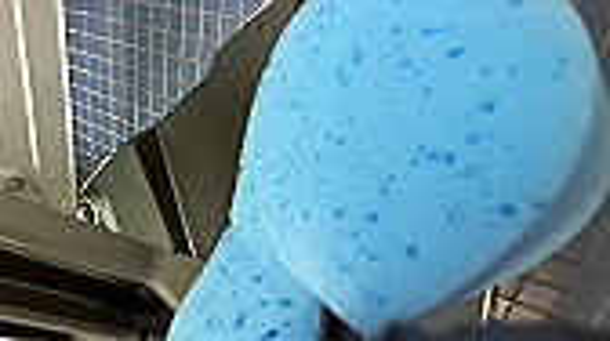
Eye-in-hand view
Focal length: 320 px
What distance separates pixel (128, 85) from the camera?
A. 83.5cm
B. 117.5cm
A.
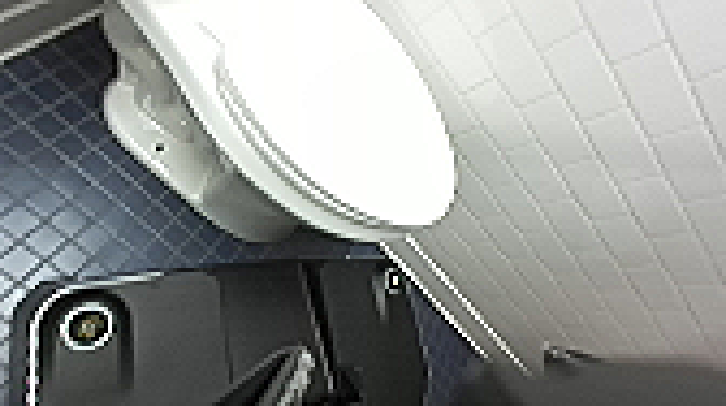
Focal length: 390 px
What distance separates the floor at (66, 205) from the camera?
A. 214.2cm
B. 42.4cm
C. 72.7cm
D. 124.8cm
C.
